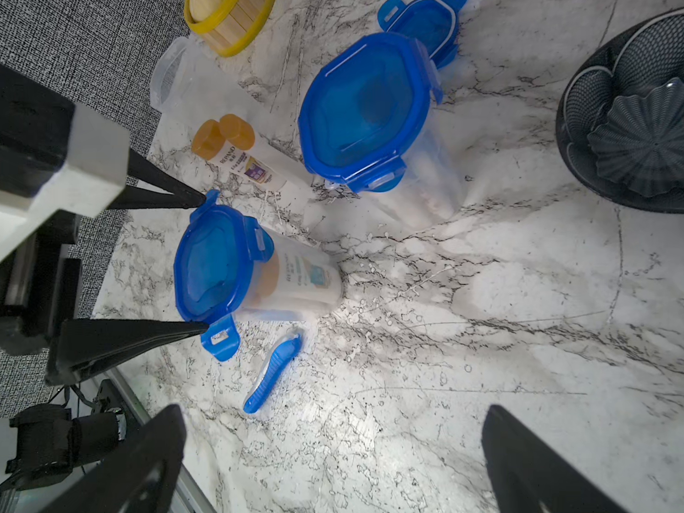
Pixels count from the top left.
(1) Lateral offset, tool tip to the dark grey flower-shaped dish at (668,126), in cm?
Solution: Looks like 22.1 centimetres right.
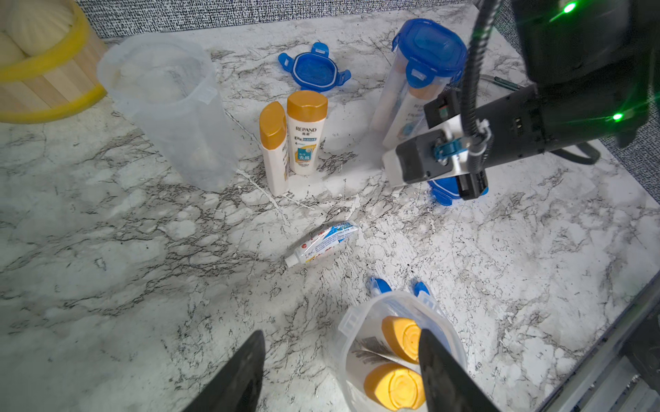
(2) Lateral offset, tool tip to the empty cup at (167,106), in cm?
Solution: Looks like 13.2 centimetres left.
